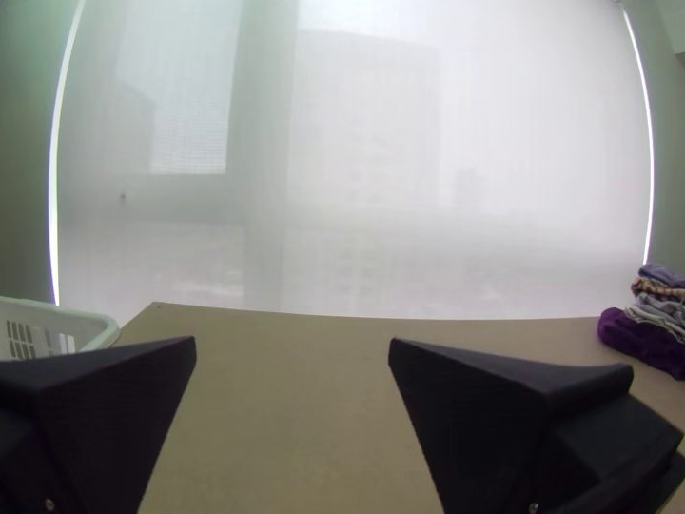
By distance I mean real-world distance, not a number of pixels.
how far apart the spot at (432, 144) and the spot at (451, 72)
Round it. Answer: ~18 cm
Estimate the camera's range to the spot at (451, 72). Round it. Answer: ~62 cm
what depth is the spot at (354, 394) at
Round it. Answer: ~32 cm
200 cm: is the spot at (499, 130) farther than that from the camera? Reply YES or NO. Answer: NO
